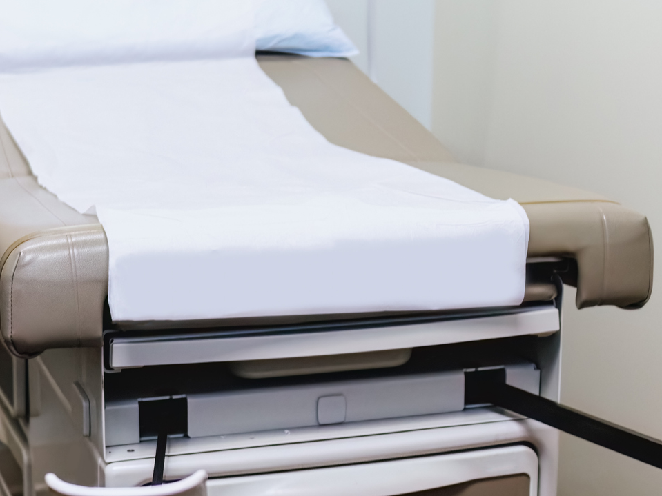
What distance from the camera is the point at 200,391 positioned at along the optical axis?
3.34 ft

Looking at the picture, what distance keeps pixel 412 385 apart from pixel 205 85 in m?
0.64

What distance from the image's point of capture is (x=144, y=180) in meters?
1.21

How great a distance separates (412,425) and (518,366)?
5.4 inches

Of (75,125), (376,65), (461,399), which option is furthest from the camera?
(376,65)

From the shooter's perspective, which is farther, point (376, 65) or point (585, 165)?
point (376, 65)

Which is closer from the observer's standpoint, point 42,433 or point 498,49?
point 42,433

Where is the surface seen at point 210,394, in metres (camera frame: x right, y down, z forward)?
(-0.11, 0.13, 1.01)

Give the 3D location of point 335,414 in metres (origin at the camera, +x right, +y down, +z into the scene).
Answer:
(0.00, 0.15, 1.05)

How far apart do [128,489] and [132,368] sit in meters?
0.27

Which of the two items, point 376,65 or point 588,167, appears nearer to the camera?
point 588,167

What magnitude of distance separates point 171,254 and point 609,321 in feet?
3.34

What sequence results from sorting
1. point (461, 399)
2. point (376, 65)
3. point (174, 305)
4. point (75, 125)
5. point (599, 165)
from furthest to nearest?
point (376, 65) → point (599, 165) → point (75, 125) → point (461, 399) → point (174, 305)

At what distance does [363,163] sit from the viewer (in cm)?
132

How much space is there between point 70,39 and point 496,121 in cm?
81

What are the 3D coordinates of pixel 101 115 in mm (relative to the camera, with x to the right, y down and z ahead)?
(-288, -166, 1417)

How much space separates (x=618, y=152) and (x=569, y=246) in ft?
2.26

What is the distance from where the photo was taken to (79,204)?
41.6 inches

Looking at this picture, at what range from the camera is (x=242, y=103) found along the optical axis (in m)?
1.50

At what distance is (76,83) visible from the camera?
1504 mm

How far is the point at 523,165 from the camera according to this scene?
1.93 metres

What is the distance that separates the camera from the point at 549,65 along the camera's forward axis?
6.07ft

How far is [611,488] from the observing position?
5.67ft
